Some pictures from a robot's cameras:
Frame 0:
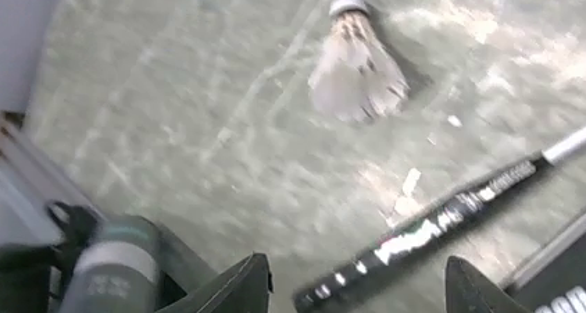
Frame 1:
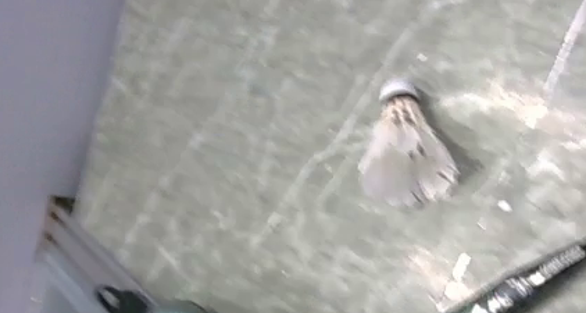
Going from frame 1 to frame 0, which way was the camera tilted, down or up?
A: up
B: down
B
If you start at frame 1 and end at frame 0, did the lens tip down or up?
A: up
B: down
B
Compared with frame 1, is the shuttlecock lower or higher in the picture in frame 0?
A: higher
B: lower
A
